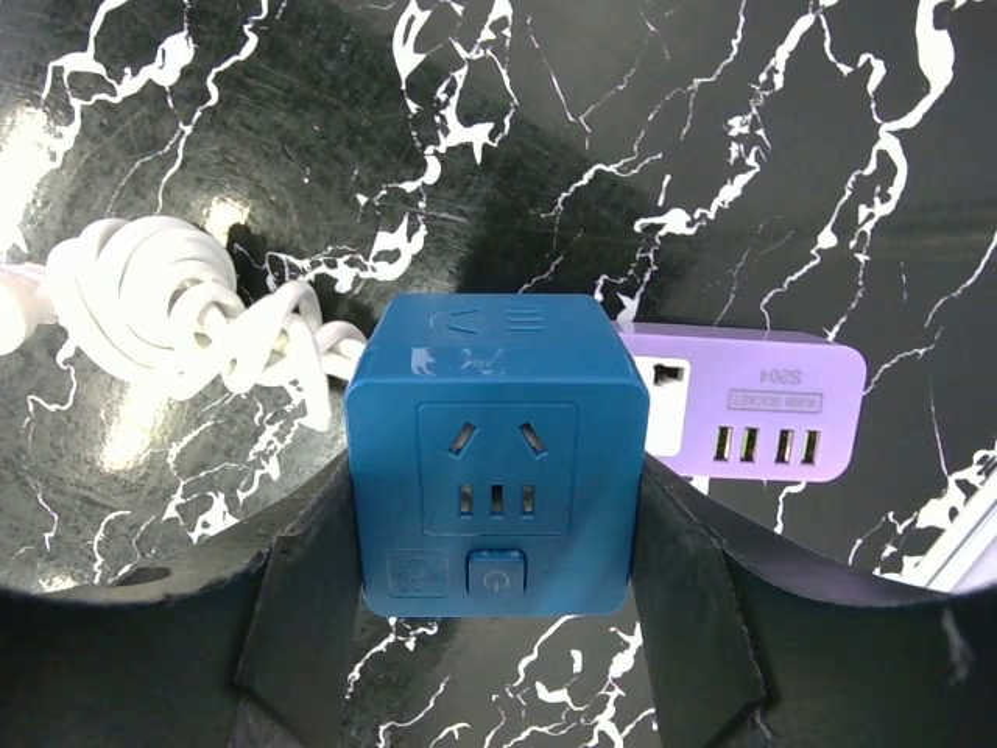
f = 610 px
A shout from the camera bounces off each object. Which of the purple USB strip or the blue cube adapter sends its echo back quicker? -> The blue cube adapter.
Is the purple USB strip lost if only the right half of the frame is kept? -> No.
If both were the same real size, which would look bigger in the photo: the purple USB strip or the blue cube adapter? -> The blue cube adapter.
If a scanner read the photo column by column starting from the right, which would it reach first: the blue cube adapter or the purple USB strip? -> The purple USB strip.
